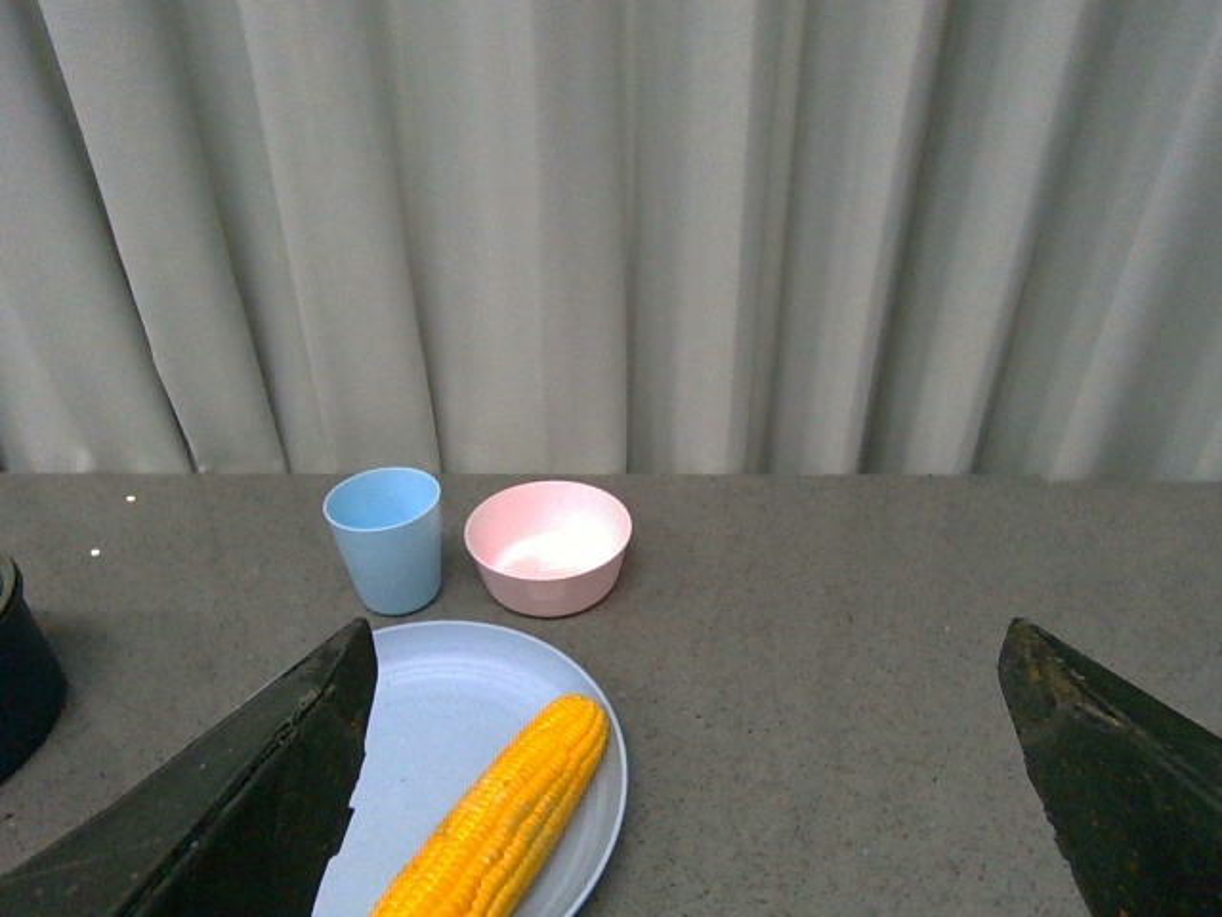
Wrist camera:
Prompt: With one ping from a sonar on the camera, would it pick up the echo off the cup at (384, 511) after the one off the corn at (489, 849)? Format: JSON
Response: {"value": "yes"}

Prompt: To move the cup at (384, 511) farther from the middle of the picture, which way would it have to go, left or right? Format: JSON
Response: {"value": "left"}

